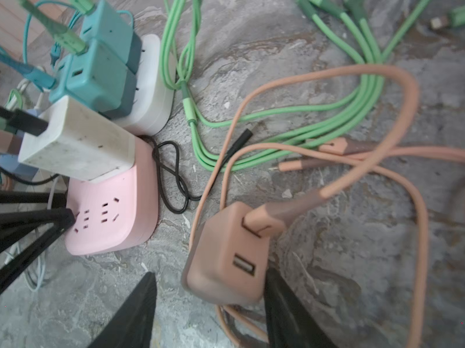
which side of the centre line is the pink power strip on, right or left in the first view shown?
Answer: left
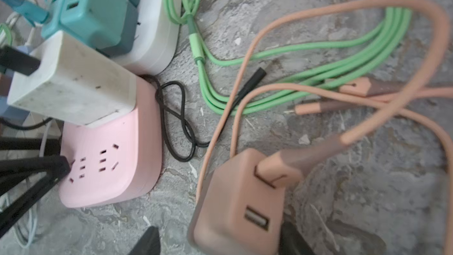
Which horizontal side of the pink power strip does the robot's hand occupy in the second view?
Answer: right
